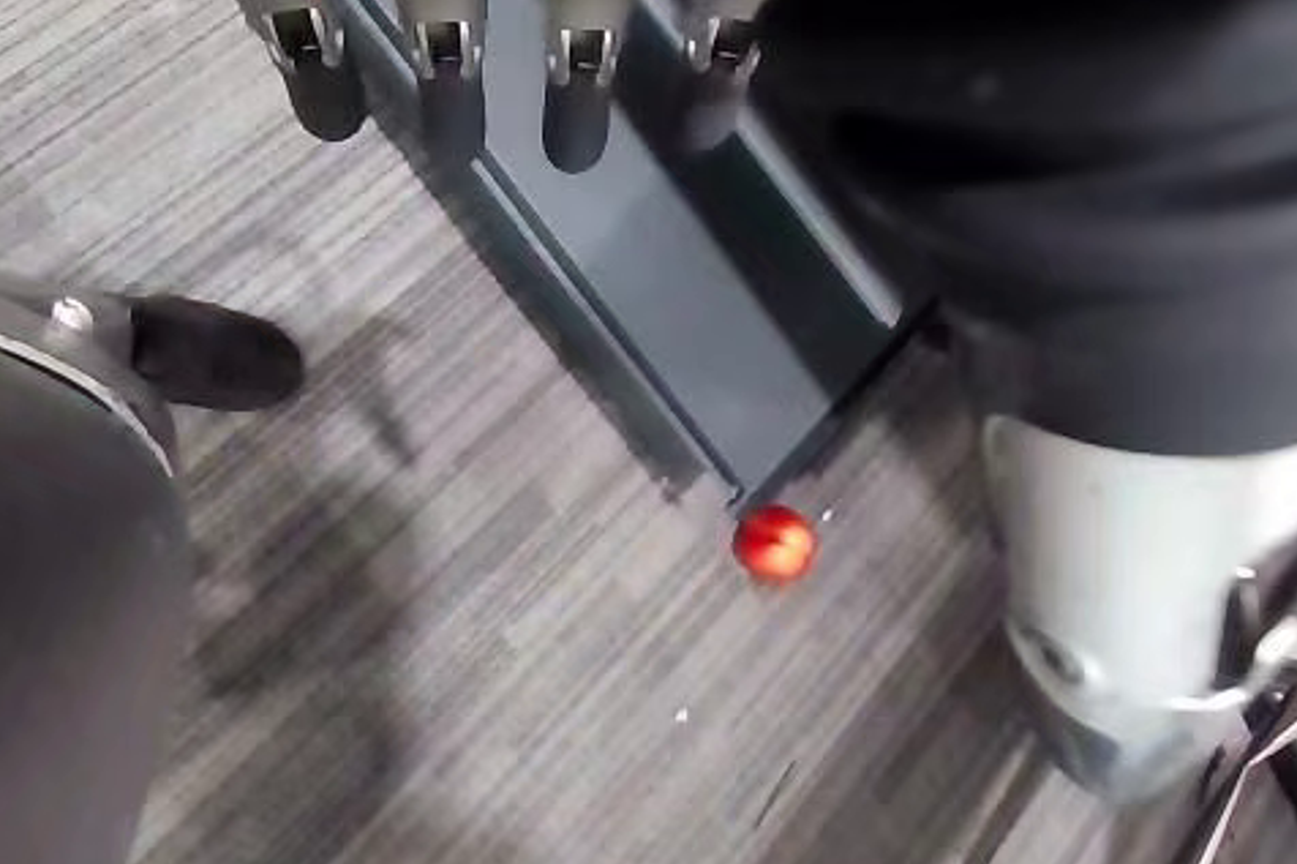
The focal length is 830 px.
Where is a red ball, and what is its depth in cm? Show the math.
Pixel: (775, 543)
Endpoints: (749, 572), (803, 518)
Apparent size = √((803 − 749)² + (572 − 518)²) = 76 px
Physical size ≈ 5.8 cm
Depth = focal length × physical size / apparent size = 830 × 5.8 / 76 = 63.3 cm
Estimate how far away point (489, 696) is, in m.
0.60
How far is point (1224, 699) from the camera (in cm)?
9.9
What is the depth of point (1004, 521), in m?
0.10
